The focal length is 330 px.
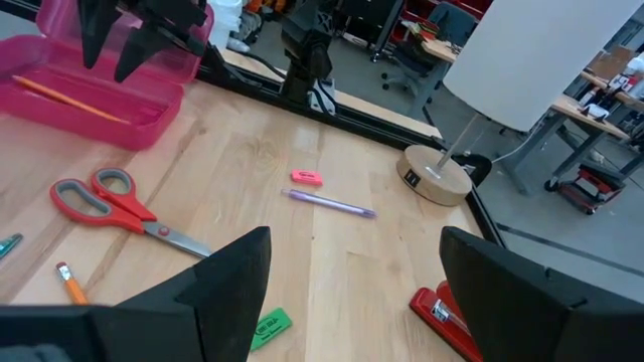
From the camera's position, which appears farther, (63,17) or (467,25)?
(467,25)

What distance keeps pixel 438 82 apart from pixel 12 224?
9.999 ft

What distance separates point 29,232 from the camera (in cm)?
28.5

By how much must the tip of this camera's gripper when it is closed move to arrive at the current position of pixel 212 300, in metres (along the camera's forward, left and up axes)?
(-0.045, 0.032, -0.005)

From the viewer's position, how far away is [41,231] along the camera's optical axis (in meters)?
0.29

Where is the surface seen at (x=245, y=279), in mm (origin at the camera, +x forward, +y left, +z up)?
(80, 19, -24)

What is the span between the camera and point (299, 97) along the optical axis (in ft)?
2.03

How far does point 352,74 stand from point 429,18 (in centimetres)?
93.2

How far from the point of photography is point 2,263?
260 millimetres

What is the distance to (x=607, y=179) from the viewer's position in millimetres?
3018

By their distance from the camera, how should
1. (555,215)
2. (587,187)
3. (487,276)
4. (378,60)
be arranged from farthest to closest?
(378,60)
(587,187)
(555,215)
(487,276)

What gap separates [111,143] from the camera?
0.40 metres

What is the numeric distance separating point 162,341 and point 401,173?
565 millimetres

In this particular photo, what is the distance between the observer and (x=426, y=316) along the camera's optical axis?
1.196 ft

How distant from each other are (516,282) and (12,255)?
1.179 feet

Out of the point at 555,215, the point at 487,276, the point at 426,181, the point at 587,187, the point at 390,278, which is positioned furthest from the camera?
the point at 587,187

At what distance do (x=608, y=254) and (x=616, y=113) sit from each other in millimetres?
1177

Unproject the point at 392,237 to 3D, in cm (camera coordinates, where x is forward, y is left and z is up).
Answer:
(45.8, -9.9, -7.8)

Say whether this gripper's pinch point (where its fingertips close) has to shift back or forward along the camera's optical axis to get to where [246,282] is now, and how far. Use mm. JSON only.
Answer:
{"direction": "back", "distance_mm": 28}

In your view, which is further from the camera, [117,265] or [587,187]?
[587,187]

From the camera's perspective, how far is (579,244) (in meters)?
2.51

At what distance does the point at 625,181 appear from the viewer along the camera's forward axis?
3035 mm

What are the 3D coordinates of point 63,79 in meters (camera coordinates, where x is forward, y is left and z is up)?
(0.455, 0.365, 0.145)

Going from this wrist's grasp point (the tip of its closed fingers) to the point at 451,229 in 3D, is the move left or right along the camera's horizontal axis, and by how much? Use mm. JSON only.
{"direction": "right", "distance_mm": 30}

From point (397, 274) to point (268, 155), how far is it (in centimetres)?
25.2

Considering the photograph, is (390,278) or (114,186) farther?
(390,278)

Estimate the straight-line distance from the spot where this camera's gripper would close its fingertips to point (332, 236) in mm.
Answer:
312
